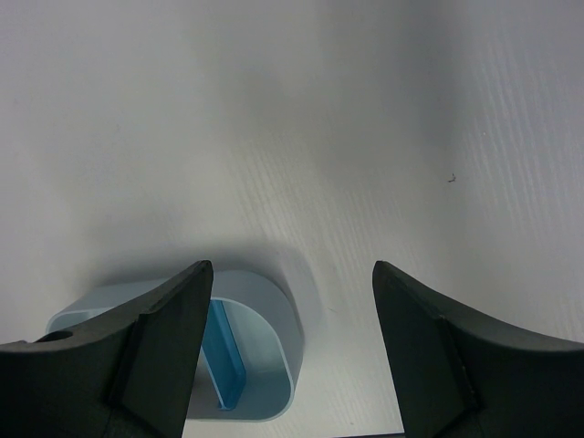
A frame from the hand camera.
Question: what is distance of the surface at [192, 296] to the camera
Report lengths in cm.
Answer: 12.0 centimeters

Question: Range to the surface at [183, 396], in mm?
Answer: 112 millimeters

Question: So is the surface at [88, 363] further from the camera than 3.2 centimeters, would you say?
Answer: Yes

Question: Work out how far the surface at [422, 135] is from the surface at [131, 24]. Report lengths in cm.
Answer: 17.9 centimeters

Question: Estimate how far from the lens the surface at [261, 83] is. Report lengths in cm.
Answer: 20.2 centimeters

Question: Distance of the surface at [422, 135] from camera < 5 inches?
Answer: No

